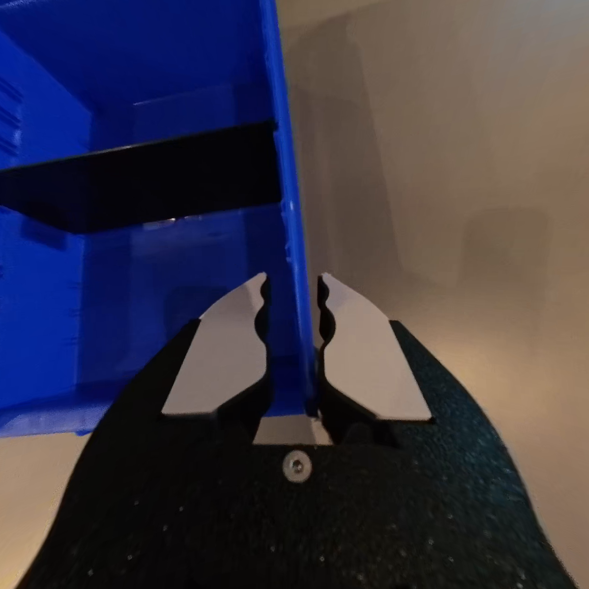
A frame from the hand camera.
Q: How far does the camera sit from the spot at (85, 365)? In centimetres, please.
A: It's 20 centimetres away.
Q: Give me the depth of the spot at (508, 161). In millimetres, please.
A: It's about 190 millimetres away.
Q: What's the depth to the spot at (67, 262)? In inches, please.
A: It's 8 inches away.
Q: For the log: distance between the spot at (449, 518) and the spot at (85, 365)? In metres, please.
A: Best guess: 0.25 metres.
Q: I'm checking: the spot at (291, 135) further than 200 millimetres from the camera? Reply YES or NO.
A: NO
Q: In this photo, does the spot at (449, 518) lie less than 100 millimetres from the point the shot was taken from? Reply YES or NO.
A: YES
